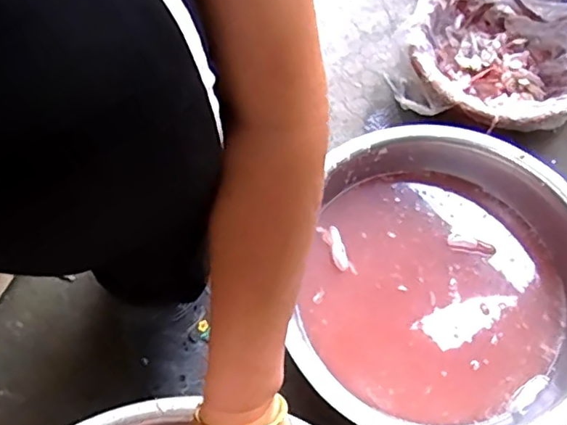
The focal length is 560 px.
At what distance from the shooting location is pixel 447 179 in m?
0.618

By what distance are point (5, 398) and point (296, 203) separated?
15.90 inches

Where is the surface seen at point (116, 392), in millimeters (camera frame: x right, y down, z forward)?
(-156, 169, 534)

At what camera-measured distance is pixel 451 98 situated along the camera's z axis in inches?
24.85

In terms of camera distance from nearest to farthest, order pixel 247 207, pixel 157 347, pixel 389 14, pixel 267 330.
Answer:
pixel 247 207
pixel 267 330
pixel 157 347
pixel 389 14

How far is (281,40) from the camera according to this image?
25.1 cm

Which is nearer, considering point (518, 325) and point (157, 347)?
point (157, 347)

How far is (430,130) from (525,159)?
10.2 cm

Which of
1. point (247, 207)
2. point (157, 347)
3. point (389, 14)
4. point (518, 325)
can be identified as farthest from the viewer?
point (389, 14)

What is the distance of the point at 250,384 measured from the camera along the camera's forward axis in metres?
0.366

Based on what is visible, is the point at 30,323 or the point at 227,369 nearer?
the point at 227,369

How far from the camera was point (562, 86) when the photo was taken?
672mm

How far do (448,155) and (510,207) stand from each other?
88 mm

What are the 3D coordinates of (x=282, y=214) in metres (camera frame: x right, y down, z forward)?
(0.000, 0.001, 0.310)

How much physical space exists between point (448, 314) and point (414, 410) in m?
0.102

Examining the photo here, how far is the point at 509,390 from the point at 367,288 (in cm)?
16.1

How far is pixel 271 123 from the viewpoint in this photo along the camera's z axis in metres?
0.279

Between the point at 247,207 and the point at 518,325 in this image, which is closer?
the point at 247,207

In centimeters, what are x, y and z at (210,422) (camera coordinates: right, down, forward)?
(-4.8, 14.3, 38.1)

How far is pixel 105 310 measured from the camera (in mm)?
587

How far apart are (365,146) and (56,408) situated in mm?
394

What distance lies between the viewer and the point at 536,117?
61.0 cm

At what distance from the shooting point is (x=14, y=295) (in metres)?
0.598
